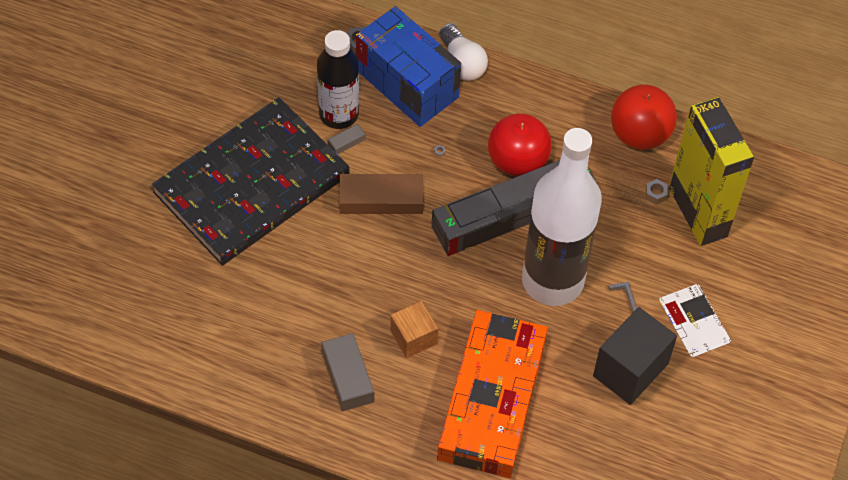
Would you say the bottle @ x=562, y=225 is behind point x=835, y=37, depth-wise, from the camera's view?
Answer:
no
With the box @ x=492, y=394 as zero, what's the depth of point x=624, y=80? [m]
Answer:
about 1.32 m
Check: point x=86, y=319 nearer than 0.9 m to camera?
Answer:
no
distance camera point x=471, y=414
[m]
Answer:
about 2.06 m
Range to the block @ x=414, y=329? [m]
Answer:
about 2.10 m
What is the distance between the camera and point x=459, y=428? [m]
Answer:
about 2.05 m
